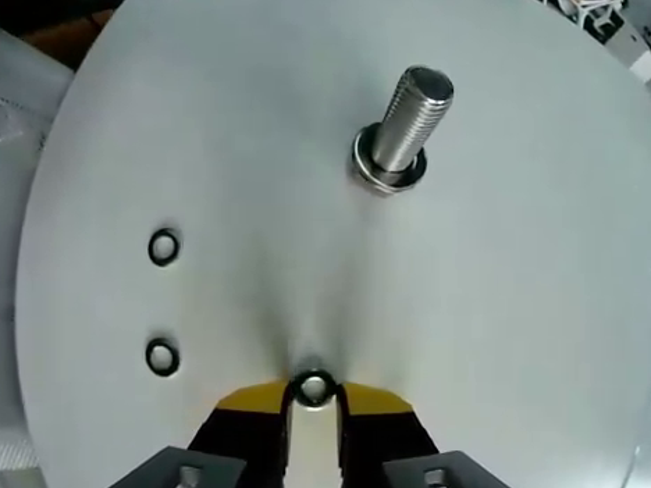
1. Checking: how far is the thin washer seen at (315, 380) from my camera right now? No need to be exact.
0.12m
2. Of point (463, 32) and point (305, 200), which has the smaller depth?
point (305, 200)
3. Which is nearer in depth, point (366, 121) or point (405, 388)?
point (405, 388)
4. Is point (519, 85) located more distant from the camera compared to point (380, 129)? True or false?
true
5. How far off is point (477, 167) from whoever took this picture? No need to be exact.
0.15m
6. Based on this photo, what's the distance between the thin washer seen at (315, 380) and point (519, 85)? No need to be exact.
0.26m
